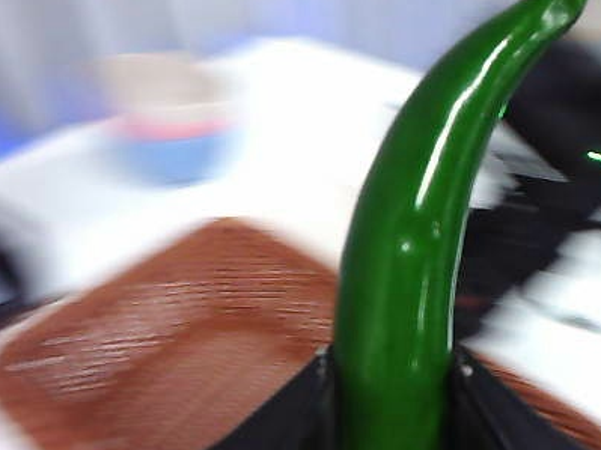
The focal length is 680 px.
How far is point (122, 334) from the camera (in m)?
0.49
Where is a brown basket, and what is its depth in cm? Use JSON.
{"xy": [157, 369], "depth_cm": 50.9}
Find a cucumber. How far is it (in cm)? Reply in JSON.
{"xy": [421, 280], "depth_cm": 11.6}
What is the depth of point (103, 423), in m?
0.47
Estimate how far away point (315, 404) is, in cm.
10.5
